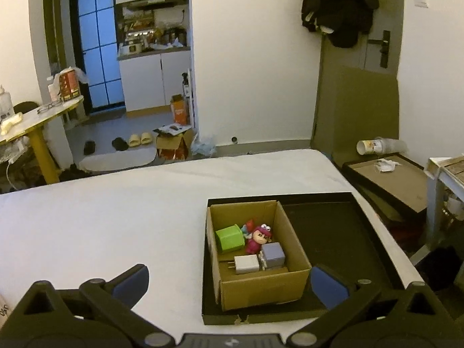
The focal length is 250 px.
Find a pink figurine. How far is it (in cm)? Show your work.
Position in the image: (261, 234)
Opposite edges: (245, 251), (269, 226)
Apparent size = √((269 - 245)² + (251 - 226)²) = 35 px
Physical size ≈ 7.2 cm
Distance = focal length · physical size / apparent size = 250 · 7.2 / 35 = 51.4 cm
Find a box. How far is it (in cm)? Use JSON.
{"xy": [278, 286], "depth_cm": 39.0}
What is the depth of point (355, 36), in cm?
107.3
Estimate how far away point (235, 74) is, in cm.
153.6
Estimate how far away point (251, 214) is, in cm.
54.3
